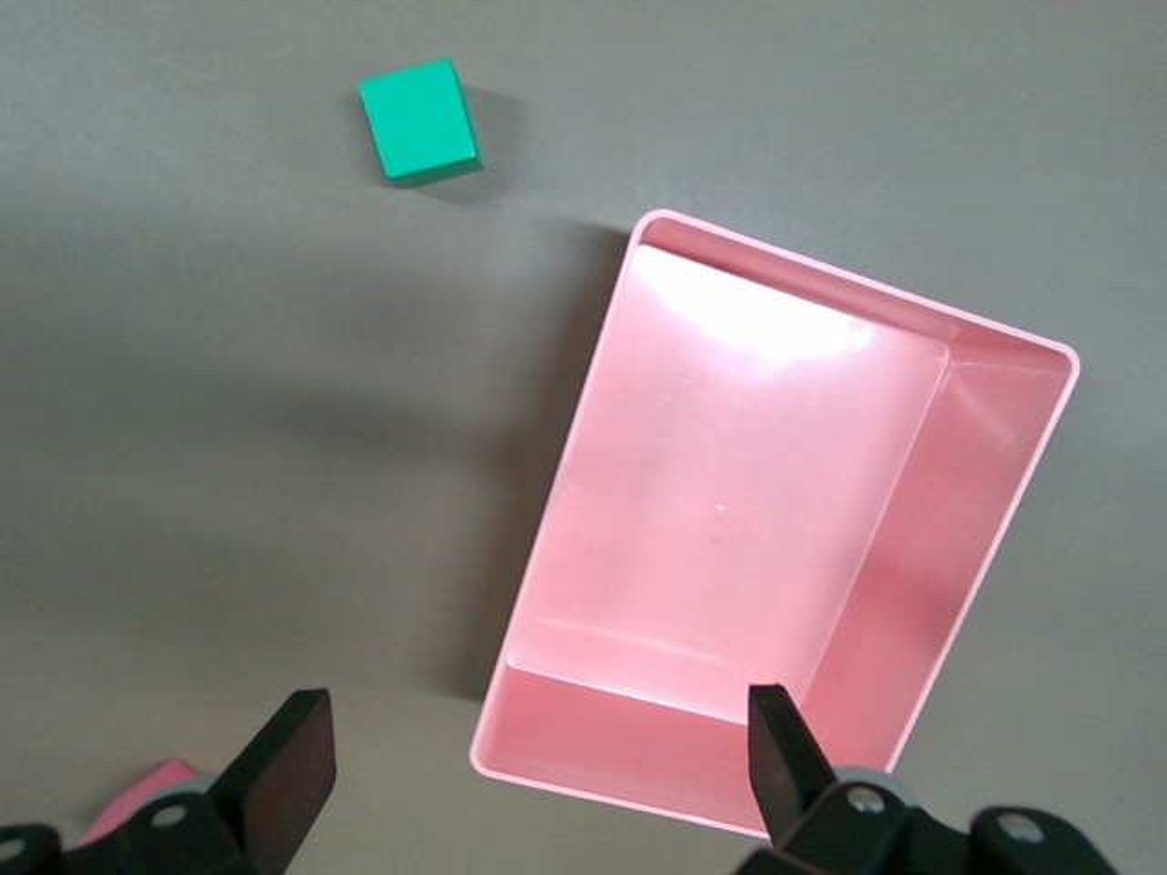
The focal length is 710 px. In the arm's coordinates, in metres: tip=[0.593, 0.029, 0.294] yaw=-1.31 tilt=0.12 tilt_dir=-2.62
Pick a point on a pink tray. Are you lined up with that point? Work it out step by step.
Pink tray: pixel (799, 456)
Going straight down, the gripper lands at: (551, 430)
Offset right in the picture ≈ 0.161 m
Offset up in the picture ≈ -0.021 m
Picture right, in the arm's axes = (cos(yaw), sin(yaw)) = (cos(-1.31), sin(-1.31)) = (0.258, -0.966)
Picture up, in the arm's axes = (-sin(yaw), cos(yaw)) = (0.966, 0.258)
Move = offset right · picture right + offset up · picture up = 0.161 · (0.258, -0.966) + (-0.021) · (0.966, 0.258) = (0.021, -0.161) m
Goal = tip + move = (0.593, 0.029) + (0.021, -0.161) = (0.614, -0.132) m
Length of the move = √(0.021² + (-0.161)²) = 0.162 m
Lined up (within 0.02 m)? 0.162 ≥ 0.02, so no
